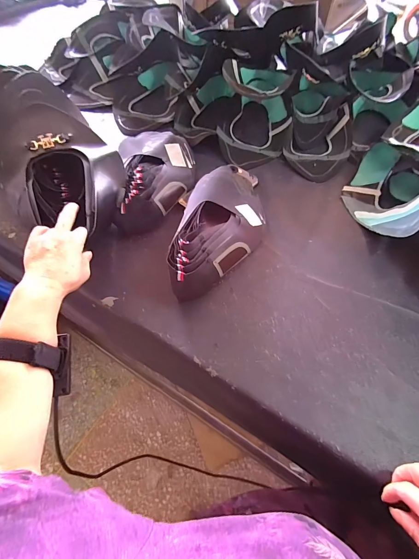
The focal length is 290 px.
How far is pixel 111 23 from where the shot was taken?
0.837m

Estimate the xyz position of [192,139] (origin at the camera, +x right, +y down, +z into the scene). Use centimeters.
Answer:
(-3.6, -30.3, 63.7)

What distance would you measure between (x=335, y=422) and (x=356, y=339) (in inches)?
4.62

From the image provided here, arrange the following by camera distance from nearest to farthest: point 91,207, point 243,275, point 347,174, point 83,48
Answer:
point 91,207 < point 243,275 < point 347,174 < point 83,48

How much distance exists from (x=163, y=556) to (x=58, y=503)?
7.8cm

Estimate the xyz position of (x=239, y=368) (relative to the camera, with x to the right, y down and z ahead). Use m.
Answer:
(0.038, 0.114, 0.378)

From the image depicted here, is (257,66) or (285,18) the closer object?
(285,18)

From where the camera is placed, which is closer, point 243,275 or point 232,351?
point 232,351

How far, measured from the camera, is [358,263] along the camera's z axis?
0.484 m

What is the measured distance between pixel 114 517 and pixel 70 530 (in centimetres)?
3.0

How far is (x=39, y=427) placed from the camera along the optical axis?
27.3 cm

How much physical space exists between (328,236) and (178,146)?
33.3cm

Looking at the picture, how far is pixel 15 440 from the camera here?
250 millimetres

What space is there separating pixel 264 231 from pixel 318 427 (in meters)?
0.304

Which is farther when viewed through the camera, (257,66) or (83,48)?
(83,48)

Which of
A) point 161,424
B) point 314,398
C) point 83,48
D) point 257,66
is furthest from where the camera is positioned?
point 161,424

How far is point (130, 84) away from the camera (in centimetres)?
74.9

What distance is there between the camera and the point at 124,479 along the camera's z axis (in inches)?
36.00

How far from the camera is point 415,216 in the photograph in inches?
17.92

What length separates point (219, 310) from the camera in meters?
0.425

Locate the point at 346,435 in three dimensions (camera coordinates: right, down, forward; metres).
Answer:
(0.157, 0.180, 0.339)

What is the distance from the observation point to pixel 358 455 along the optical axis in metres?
0.329

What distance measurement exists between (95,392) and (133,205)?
841mm
